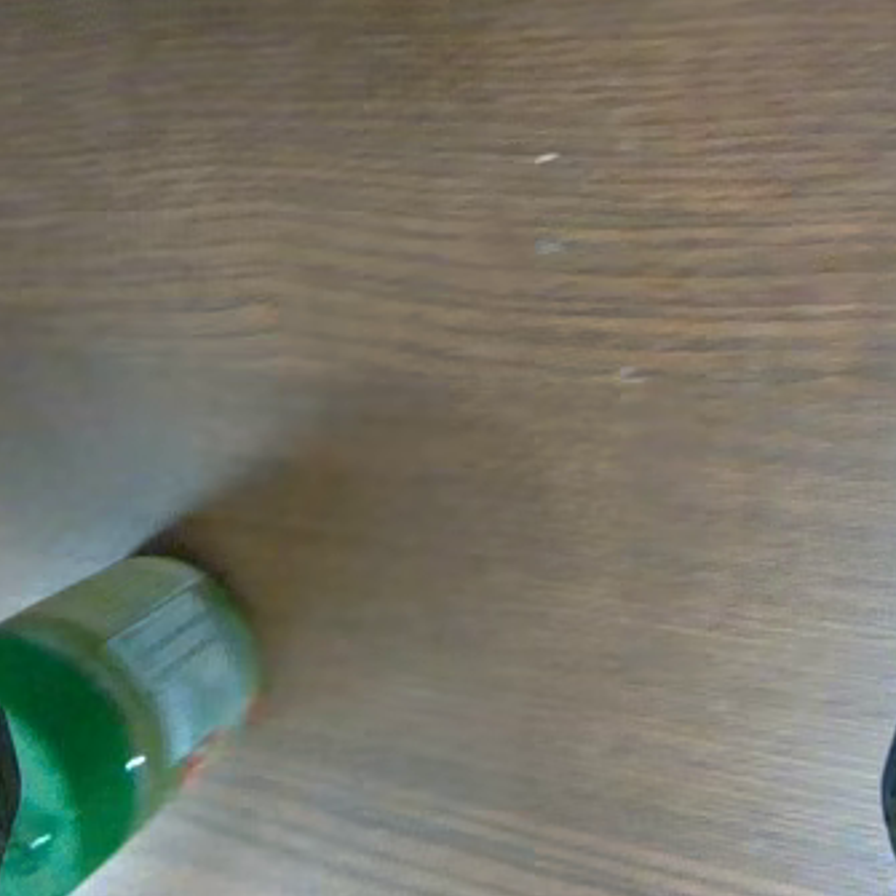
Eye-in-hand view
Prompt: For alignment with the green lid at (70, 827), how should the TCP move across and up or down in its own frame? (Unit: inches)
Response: Move 3.3in left and 3.5in down.

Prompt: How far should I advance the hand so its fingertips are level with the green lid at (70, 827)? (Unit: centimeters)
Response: About 6.6cm, forward only.

